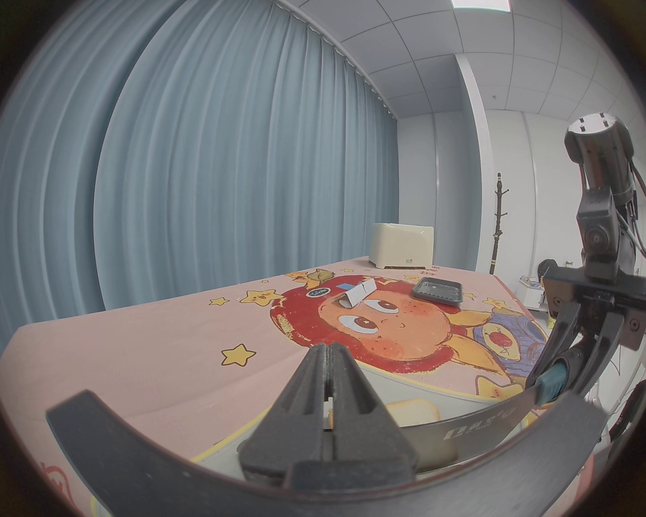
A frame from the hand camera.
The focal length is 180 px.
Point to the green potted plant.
I can't see the green potted plant here.
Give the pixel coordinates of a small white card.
(357, 294)
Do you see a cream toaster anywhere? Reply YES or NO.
YES
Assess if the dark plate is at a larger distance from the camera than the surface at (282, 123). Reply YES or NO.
NO
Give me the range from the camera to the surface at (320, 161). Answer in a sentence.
From the viewpoint of this photo, the surface at (320, 161) is 44.9 inches away.
